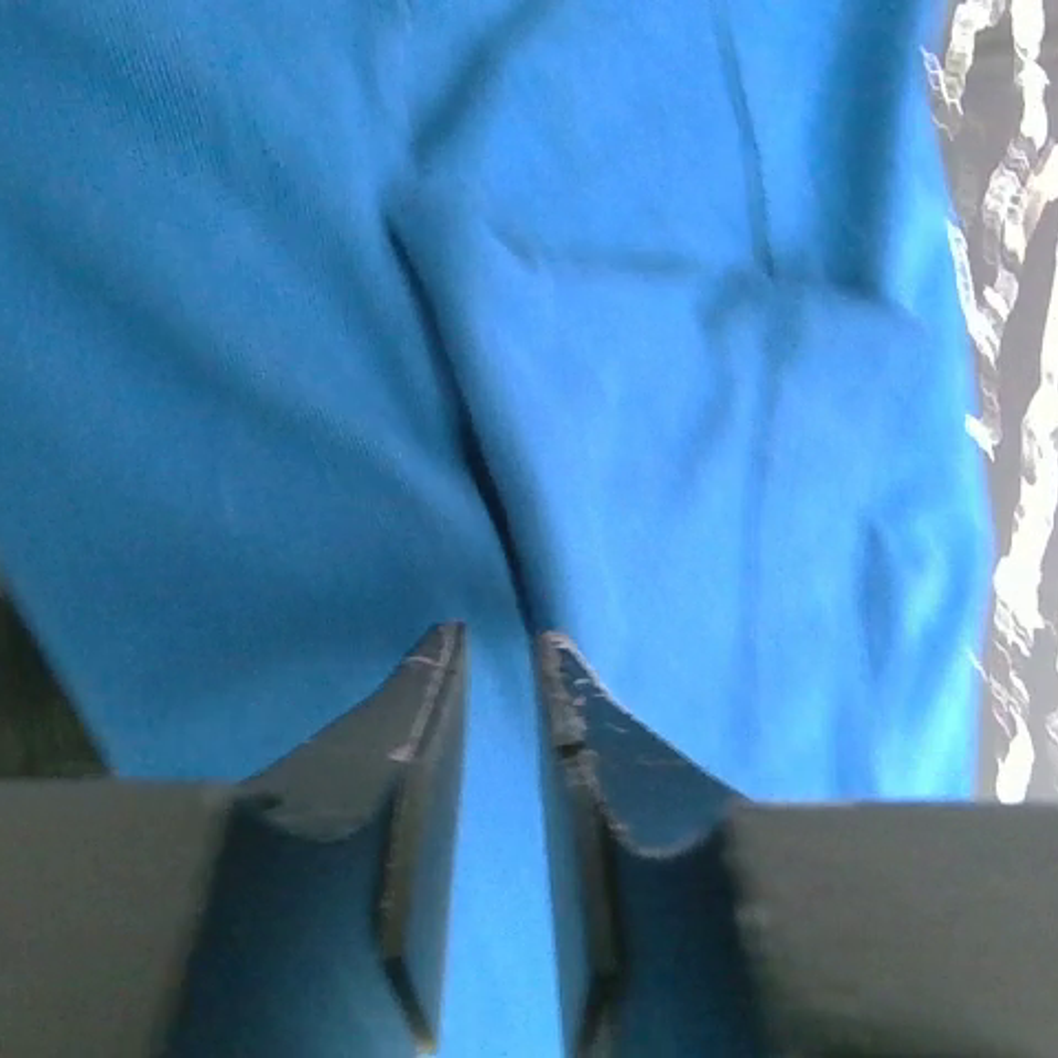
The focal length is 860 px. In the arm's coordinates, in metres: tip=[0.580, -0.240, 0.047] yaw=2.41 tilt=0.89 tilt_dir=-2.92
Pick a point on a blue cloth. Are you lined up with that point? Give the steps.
Blue cloth: at (322, 329)
Spot straight below the gripper: (453, 627)
Gap right in the image ~ -0.023 m
Gap up in the image ~ 0.054 m
Image right, in the arm's axes = (cos(yaw), sin(yaw)) = (cos(2.41), sin(2.41)) = (-0.744, 0.668)
Image up, in the arm's axes = (-sin(yaw), cos(yaw)) = (-0.668, -0.744)
Move = gap right * image right + gap up * image up = -0.023 * (-0.744, 0.668) + 0.054 * (-0.668, -0.744) = (-0.019, -0.056) m
Target = tip + move = (0.580, -0.240) + (-0.019, -0.056) = (0.561, -0.296) m
Distance to move = sqrt((-0.019)**2 + (-0.056)**2) = 0.059 m
Lined up (within 0.02 m)? 0.059 >= 0.02, so no
